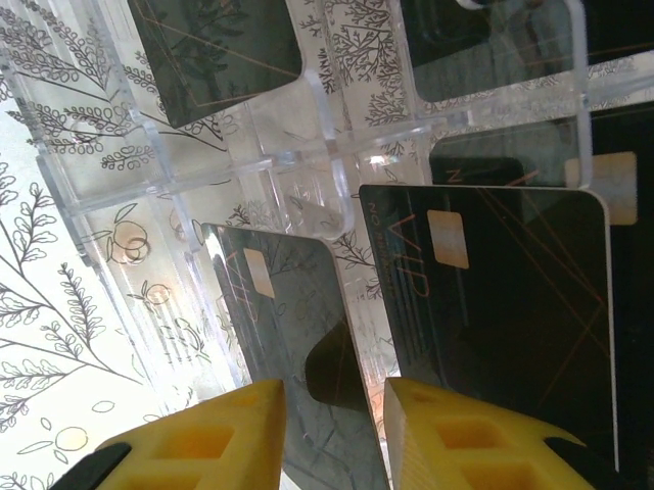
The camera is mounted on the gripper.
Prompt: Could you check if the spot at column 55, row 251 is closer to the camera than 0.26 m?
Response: yes

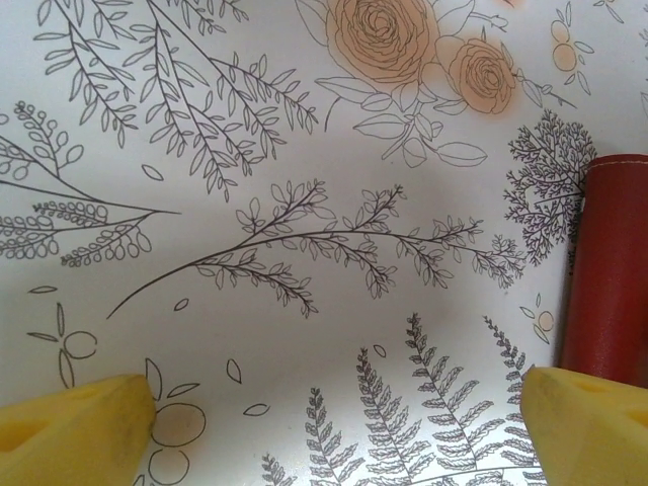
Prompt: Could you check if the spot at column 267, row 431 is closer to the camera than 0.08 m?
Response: no

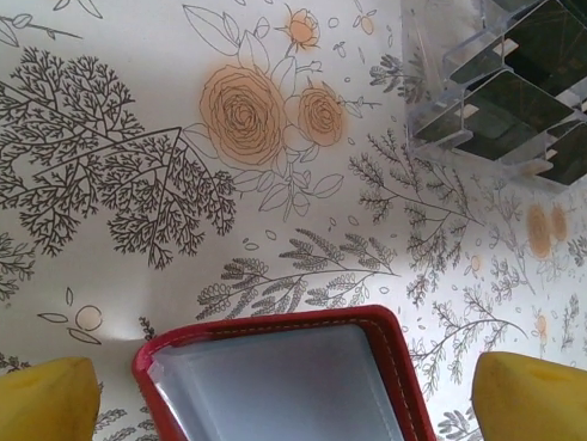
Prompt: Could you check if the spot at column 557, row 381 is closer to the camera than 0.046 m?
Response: no

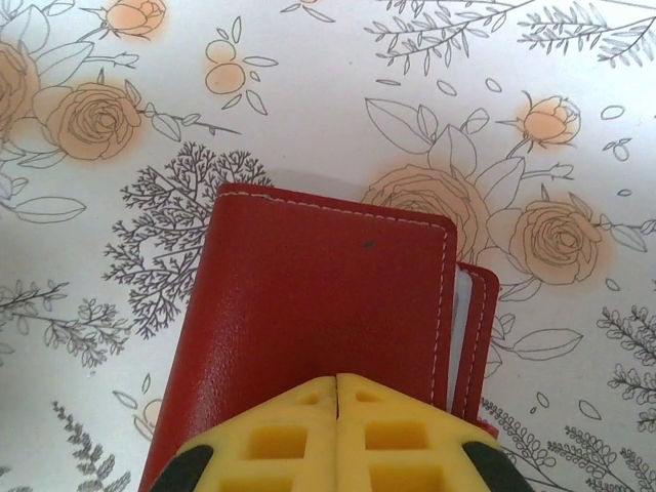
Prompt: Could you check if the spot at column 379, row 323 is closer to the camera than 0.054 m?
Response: no

